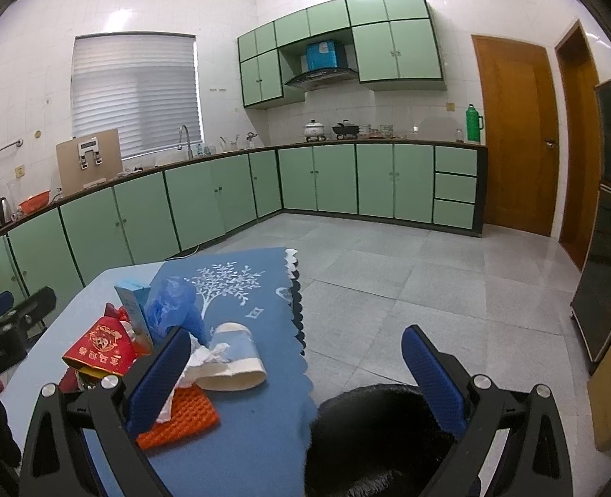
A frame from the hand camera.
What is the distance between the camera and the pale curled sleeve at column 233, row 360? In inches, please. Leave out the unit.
9.9
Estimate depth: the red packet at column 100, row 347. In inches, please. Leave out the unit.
8.2
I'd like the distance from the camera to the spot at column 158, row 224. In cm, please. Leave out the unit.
173.3
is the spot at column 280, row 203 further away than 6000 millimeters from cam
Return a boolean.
false
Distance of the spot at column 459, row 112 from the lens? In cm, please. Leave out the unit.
191.9
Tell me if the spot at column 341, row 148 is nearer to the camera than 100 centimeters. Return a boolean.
false
